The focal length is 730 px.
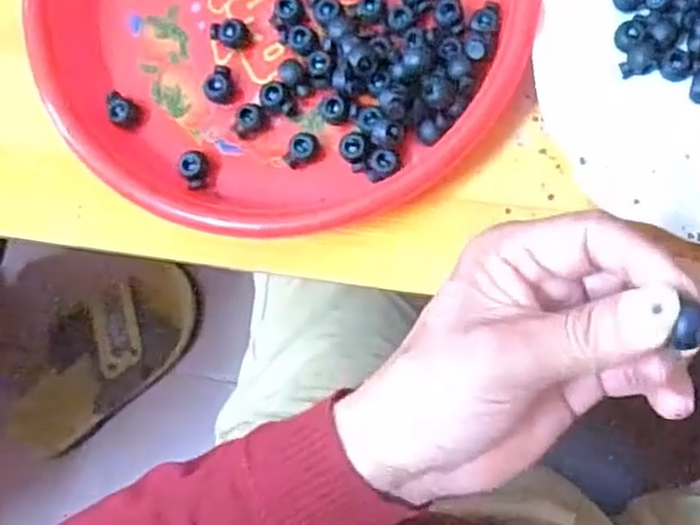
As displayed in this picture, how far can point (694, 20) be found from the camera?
0.33 meters

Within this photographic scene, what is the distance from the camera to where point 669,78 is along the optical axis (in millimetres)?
349

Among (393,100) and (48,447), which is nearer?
(393,100)

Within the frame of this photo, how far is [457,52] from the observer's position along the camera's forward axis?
359 millimetres

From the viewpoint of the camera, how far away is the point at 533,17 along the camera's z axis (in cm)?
35.3

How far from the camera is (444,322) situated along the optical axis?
247mm

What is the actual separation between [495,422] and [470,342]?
2.9cm

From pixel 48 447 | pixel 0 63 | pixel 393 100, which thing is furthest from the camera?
pixel 48 447

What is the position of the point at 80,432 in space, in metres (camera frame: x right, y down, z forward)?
(-0.303, 0.198, 0.899)

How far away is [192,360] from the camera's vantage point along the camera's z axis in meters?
0.93

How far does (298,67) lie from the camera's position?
383 mm

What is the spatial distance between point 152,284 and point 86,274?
69 mm

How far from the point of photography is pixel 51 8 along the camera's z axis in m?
0.41

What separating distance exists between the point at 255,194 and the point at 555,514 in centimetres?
23.1

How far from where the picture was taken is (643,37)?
34.7 cm

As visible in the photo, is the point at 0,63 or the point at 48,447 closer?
the point at 0,63

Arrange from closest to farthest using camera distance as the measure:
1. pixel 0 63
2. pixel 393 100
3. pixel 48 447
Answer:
pixel 393 100
pixel 0 63
pixel 48 447

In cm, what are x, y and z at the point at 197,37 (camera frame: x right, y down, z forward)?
(-7.7, -11.8, 40.9)

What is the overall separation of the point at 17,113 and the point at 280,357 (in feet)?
0.70

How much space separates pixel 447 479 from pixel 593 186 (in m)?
0.15

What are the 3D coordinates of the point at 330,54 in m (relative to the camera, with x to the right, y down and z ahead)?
(-0.008, -0.105, 0.384)

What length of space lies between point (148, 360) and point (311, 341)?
1.555 feet
